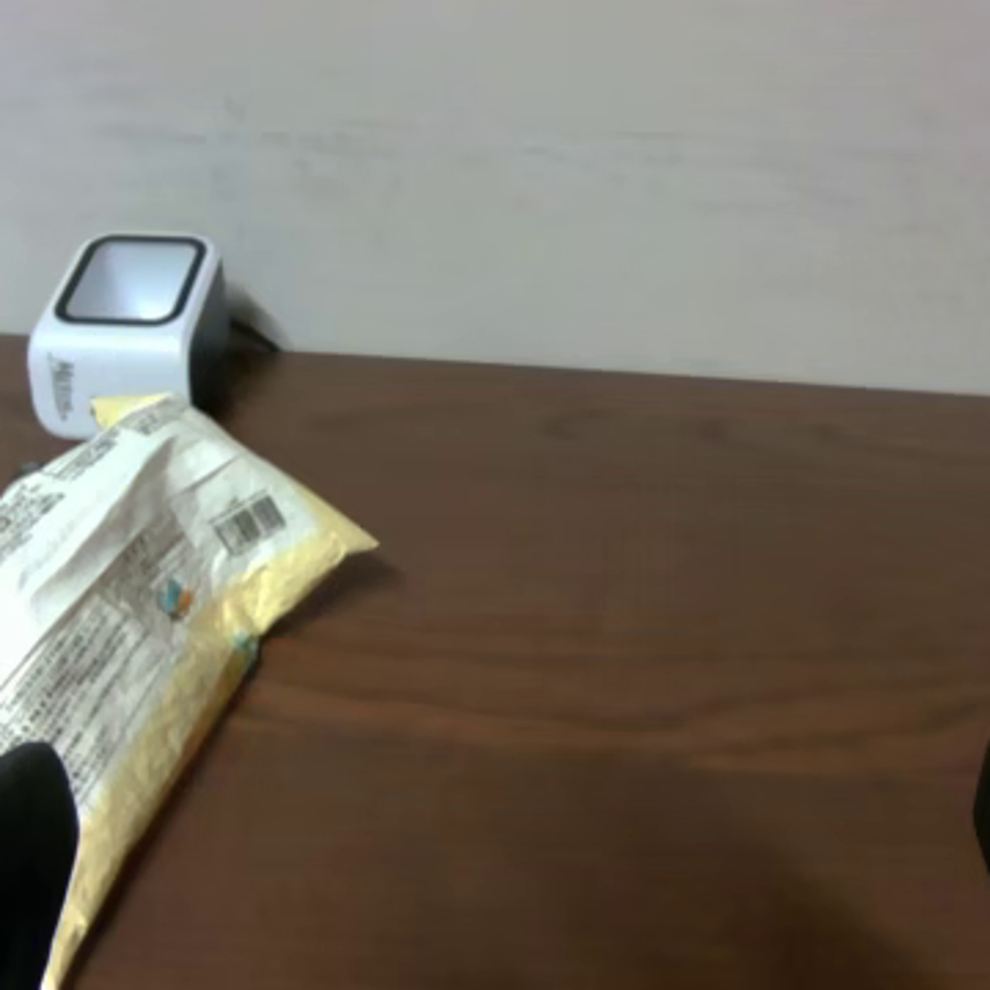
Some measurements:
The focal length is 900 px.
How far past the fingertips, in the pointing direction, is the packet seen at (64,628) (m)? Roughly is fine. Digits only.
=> 0.16
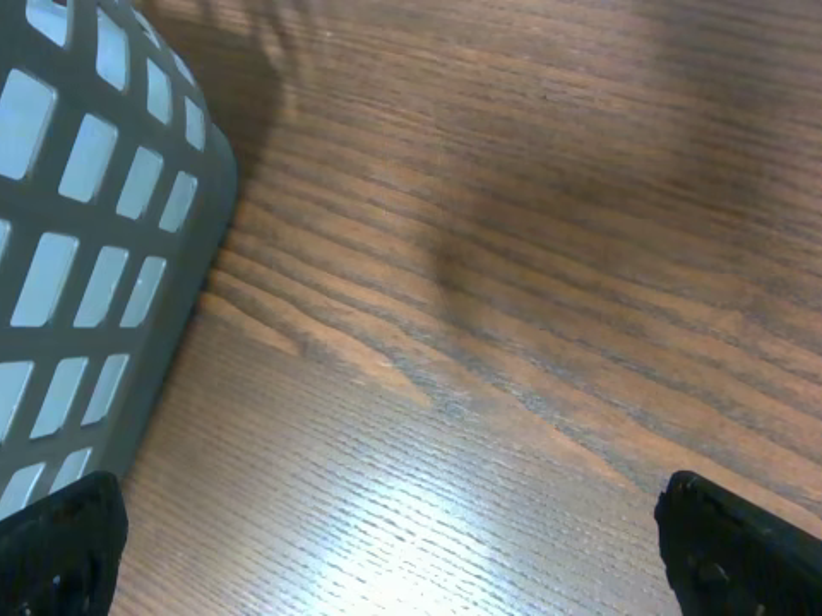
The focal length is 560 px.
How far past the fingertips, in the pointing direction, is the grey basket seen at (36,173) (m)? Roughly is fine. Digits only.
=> 0.05
